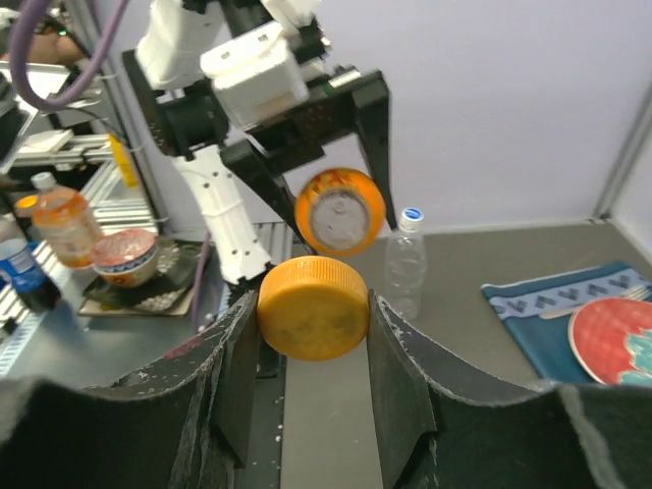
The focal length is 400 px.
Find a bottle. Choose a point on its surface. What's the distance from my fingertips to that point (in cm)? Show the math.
Where the fingertips would meet: pixel (315, 302), depth ≈ 14.9 cm
Bottle: pixel (405, 262), depth ≈ 62.1 cm
Forward = object depth - fingertip depth = 62.1 - 14.9 = 47.2 cm
Right of the fingertips ≈ 12.8 cm
Down from the fingertips ≈ 0.2 cm
Distance = sqrt(forward^2 + right^2 + down^2) = sqrt(47.2^2 + 12.8^2 + 0.2^2) = 48.9 cm
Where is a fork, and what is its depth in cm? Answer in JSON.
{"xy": [637, 292], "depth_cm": 70.4}
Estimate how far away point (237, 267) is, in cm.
56.7
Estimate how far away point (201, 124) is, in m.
0.49
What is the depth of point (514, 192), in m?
0.90
